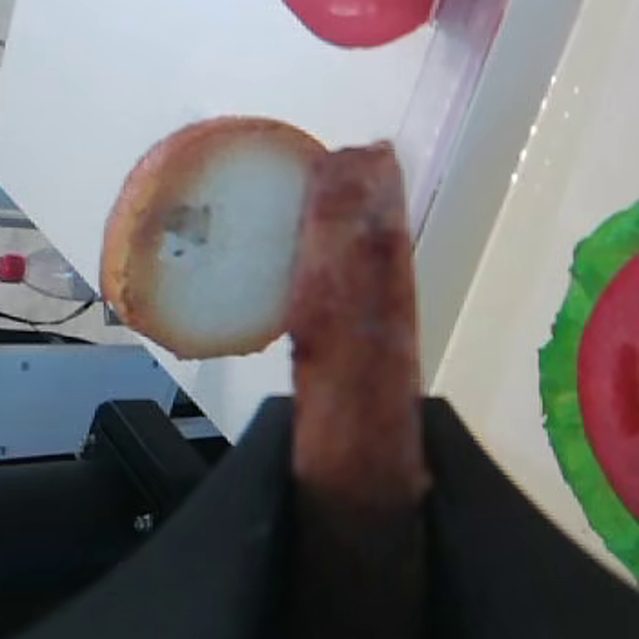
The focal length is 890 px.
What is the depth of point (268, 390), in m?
0.397
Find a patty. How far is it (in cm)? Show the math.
Position in the image: (355, 319)
Edges: (294, 440), (421, 439)
Apparent size = sqrt((421 - 294)^2 + (440 - 439)^2) = 127 px
True size: about 1.3 cm
Depth = focal length * true size / apparent size = 890 * 1.3 / 127 = 9.1 cm
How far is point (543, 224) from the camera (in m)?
0.287
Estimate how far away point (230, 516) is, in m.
0.086
